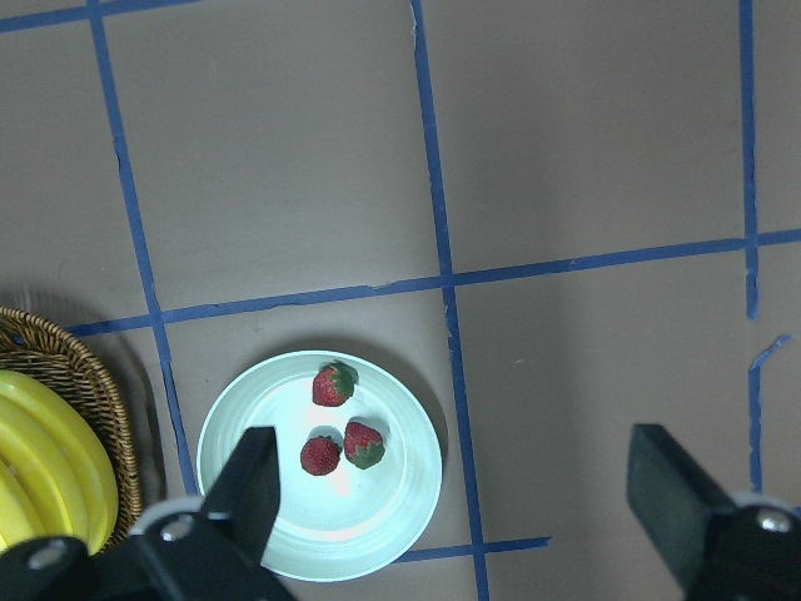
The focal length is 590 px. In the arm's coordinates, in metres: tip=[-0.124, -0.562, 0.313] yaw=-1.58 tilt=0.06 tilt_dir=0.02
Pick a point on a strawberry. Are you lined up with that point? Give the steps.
Strawberry: pixel (363, 441)
Where the gripper would land: (434, 288)
Error right in the image ≈ -0.057 m
Error up in the image ≈ -0.117 m
Image right, in the arm's axes = (cos(yaw), sin(yaw)) = (cos(-1.58), sin(-1.58)) = (-0.009, -1.000)
Image up, in the arm's axes = (-sin(yaw), cos(yaw)) = (1.000, -0.009)
Move = error right × image right + error up × image up = -0.057 × (-0.009, -1.000) + (-0.117) × (1.000, -0.009) = (-0.116, 0.058) m
Target = tip + move = (-0.124, -0.562) + (-0.116, 0.058) = (-0.240, -0.504) m
Distance to move = √((-0.116)² + 0.058²) = 0.130 m
Lined up (within 0.02 m)? 0.130 ≥ 0.02, so no
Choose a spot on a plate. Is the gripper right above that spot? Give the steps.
Plate: pixel (346, 522)
Where the gripper would land: (434, 288)
Error right in the image ≈ -0.077 m
Error up in the image ≈ -0.200 m
Image right, in the arm's axes = (cos(yaw), sin(yaw)) = (cos(-1.58), sin(-1.58)) = (-0.009, -1.000)
Image up, in the arm's axes = (-sin(yaw), cos(yaw)) = (1.000, -0.009)
Move = error right × image right + error up × image up = -0.077 × (-0.009, -1.000) + (-0.200) × (1.000, -0.009) = (-0.199, 0.079) m
Target = tip + move = (-0.124, -0.562) + (-0.199, 0.079) = (-0.323, -0.483) m
Distance to move = √((-0.199)² + 0.079²) = 0.214 m
Lined up (within 0.02 m)? 0.214 ≥ 0.02, so no
